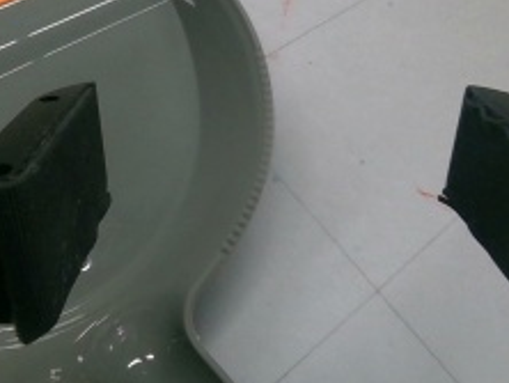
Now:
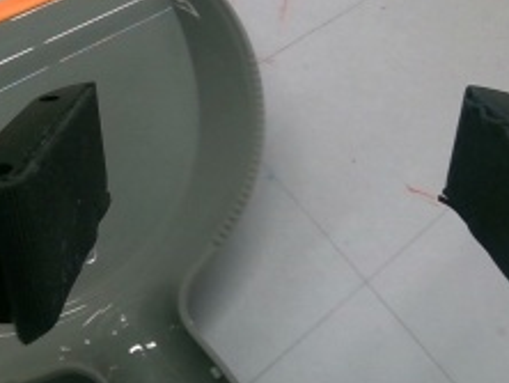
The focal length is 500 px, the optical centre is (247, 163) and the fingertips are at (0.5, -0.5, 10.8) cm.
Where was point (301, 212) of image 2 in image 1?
[308, 216]
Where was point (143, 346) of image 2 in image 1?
[143, 359]
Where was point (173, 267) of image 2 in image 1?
[176, 275]
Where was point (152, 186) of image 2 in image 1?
[152, 187]
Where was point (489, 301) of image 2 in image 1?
[503, 310]
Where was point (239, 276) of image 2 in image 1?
[245, 284]
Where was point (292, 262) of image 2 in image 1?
[300, 270]
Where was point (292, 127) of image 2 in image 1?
[297, 125]
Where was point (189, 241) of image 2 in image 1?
[191, 247]
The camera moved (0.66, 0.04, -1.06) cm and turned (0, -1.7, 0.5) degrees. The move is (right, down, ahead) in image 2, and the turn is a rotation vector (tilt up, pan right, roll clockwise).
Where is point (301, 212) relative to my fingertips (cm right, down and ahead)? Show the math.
Match in image 1: (308, 216)
Lens distortion: small
With the camera's turn undone = (308, 216) rotated by (0, 1.7, -0.5) degrees = (324, 216)
Parallax in x = 324 − 301 = 23 px
Pixels from centre = 324 − 247 = 77 px
Depth = (focal length × move right − pixels from centre × move ahead) / parallax = (500 × 0.66 − 77 × (-1.06)) / 23 = (330 − (-81.62)) / 23 = 411.62 / 23 = 17.9 cm
Right of the camera = (x − centre x) × depth / focal length = (301 − 247) × 17.9 / 500 = 1.9 cm
Down from the camera = (y − centre y) × depth / focal length = (212 − 163) × 17.9 / 500 = 1.8 cm
Offset = (right, down, depth) − fingertips = (1.9, 1.8, 17.9) − (0.5, -0.5, 10.8) = (1.4, 2.3, 7.1) cm
Would closing now pinch that exact spot? no
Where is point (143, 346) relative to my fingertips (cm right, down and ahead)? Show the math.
Match in image 1: (143, 359)
Lens distortion: small
With the camera's turn undone = (143, 359) rotated by (0, 1.7, -0.5) degrees = (160, 359)
Parallax in x = 160 − 143 = 17 px
Pixels from centre = 160 − 247 = -87 px
Depth = (focal length × move right − pixels from centre × move ahead) / parallax = (500 × 0.66 − (-87) × (-1.06)) / 17 = (330 − 92.22) / 17 = 237.78 / 17 = 14.0 cm
Right of the camera = (x − centre x) × depth / focal length = (143 − 247) × 14.0 / 500 = -2.9 cm
Down from the camera = (y − centre y) × depth / focal length = (346 − 163) × 14.0 / 500 = 5.1 cm
Offset = (right, down, depth) − fingertips = (-2.9, 5.1, 14.0) − (0.5, -0.5, 10.8) = (-3.4, 5.6, 3.2) cm
Would closing now pinch that exact spot? no
